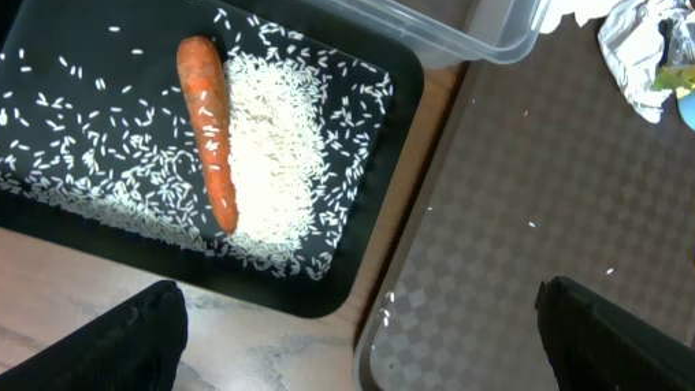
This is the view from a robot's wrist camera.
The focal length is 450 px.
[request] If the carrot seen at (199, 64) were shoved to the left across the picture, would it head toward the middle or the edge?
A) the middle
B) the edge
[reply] B)
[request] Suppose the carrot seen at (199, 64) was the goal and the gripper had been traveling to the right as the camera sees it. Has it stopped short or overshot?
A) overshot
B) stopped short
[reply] A)
